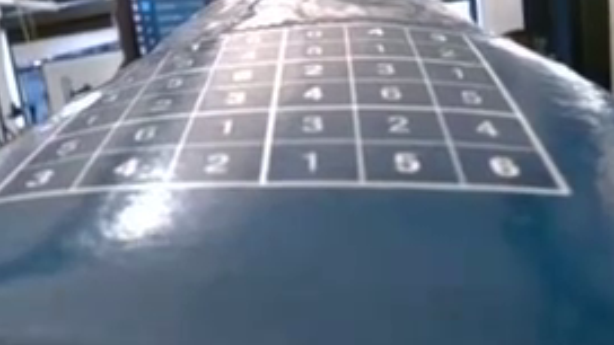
please estimate depth for the spot at pixel <73, 37>
A. 2.720m
B. 4.742m
C. 1.561m
D. 8.265m
B
is the spot at pixel <294, 264> further away than 0.042m from cam
A. No
B. Yes
B
Need depth of the spot at pixel <127, 312> from the camera.
A. 0.086m
B. 0.044m
C. 0.061m
C
Depth estimate for the spot at pixel <206, 172>, please.
A. 0.041m
B. 0.080m
B
Roughly how far is the spot at pixel <188, 152> from the spot at pixel <226, 163> in the actual scene?
0.005m
